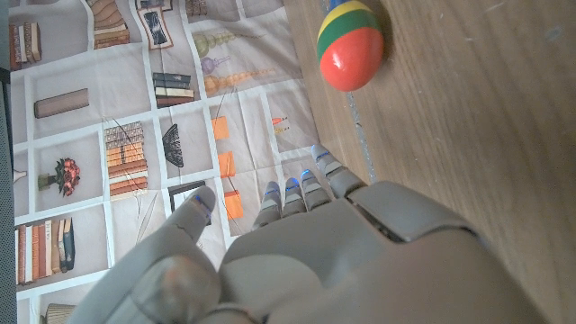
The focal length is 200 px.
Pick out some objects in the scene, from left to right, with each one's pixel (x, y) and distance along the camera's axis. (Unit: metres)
- bookshelf print fabric: [121, 110]; 0.549 m
- striped maraca: [350, 47]; 0.159 m

